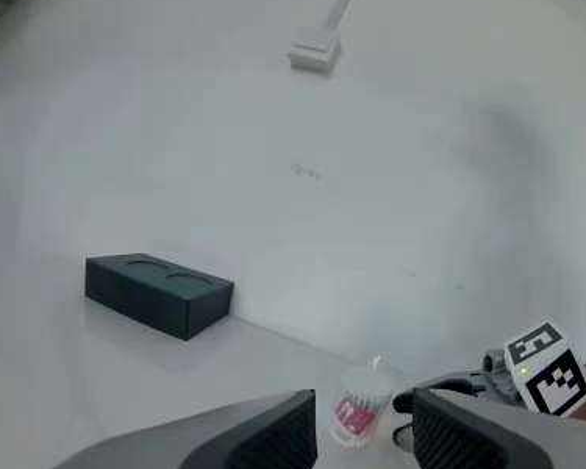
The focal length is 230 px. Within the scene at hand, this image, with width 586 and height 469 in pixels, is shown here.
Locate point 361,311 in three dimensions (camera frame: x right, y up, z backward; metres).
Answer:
(0.132, -0.153, -0.436)

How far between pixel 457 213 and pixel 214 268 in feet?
1.69

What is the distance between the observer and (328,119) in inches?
18.56

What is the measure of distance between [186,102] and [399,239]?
56.5 centimetres

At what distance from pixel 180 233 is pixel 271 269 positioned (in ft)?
0.70

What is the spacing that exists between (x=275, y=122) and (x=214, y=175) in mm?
163

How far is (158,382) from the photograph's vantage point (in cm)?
24.3

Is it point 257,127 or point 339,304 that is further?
point 257,127

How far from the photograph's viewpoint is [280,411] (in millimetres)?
82

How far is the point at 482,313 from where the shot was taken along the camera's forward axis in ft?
1.26

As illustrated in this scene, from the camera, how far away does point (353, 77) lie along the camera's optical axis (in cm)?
46.8

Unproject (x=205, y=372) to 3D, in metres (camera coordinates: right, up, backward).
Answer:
(-0.123, -0.172, -0.282)

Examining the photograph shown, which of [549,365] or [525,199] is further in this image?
[525,199]

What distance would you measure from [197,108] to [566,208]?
3.041 ft

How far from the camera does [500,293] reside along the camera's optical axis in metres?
0.38

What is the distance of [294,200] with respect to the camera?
47.4 cm

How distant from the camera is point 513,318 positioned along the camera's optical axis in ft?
1.20

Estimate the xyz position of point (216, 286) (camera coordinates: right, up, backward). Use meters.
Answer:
(-0.140, -0.090, -0.431)

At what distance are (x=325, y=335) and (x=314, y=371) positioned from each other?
11.9cm

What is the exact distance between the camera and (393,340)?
419mm
